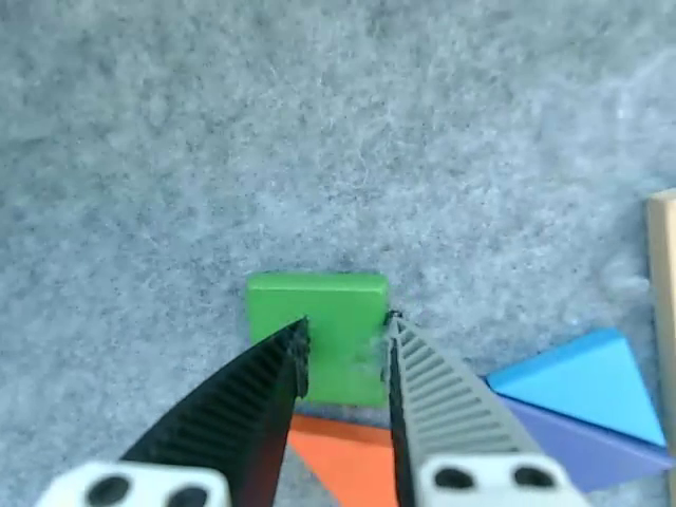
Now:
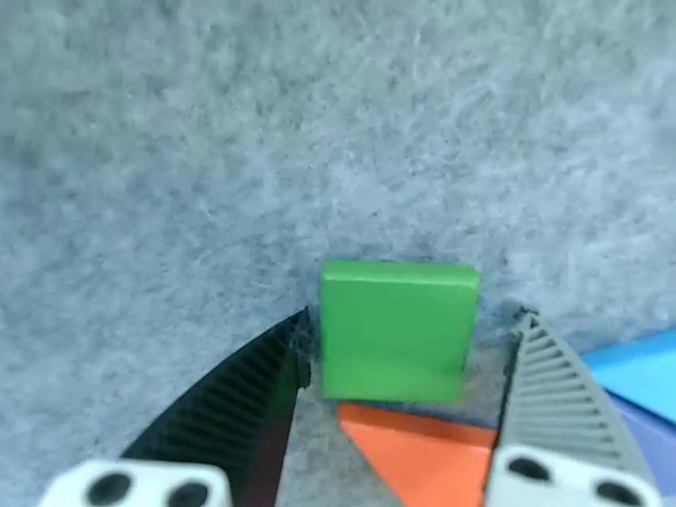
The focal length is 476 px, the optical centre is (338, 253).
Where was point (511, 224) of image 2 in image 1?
[423, 240]
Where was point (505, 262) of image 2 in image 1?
[421, 275]
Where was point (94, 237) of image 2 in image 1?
[53, 265]
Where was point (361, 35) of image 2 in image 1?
[273, 81]
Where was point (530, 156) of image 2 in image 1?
[431, 179]
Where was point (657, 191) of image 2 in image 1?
[550, 206]
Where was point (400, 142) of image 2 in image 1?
[315, 171]
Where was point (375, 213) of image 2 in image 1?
[299, 235]
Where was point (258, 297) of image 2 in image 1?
[200, 316]
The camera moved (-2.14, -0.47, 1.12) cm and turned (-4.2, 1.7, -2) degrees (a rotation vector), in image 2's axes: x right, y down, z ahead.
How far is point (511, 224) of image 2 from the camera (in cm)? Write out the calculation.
Same point in image 1: (423, 240)
Lens distortion: small
Without the rotation = (423, 240) rotated by (4.2, -1.7, 2) degrees = (410, 208)
Disparity in x = 410 - 511 = -101 px
Pixels from centre = 410 - 338 = 72 px
Depth = (focal length * move right - pixels from centre * move ahead) / disparity = (476 * (-2.14) - 72 * 1.12) / (-101) = (-1018.64 - 80.64) / (-101) = -1099.28 / (-101) = 10.9 cm
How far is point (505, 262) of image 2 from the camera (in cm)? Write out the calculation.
Same point in image 1: (421, 275)
Lens distortion: small
Without the rotation = (421, 275) rotated by (4.2, -1.7, 2) degrees = (406, 243)
Disparity in x = 406 - 505 = -99 px
Pixels from centre = 406 - 338 = 68 px
Depth = (focal length * move right - pixels from centre * move ahead) / disparity = (476 * (-2.14) - 68 * 1.12) / (-99) = (-1018.64 - 76.16) / (-99) = -1094.8 / (-99) = 11.1 cm
